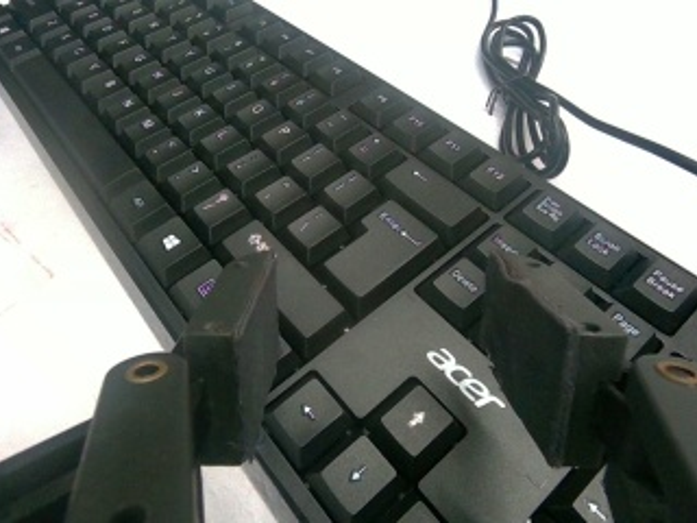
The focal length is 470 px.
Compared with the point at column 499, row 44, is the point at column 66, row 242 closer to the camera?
Yep
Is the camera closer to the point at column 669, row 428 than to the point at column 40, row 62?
Yep
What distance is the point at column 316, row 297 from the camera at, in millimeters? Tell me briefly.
136 millimetres.
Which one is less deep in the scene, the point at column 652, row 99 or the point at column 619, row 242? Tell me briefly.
Going with the point at column 619, row 242.
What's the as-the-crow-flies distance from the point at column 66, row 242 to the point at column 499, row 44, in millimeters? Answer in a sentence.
That's roughly 219 millimetres.
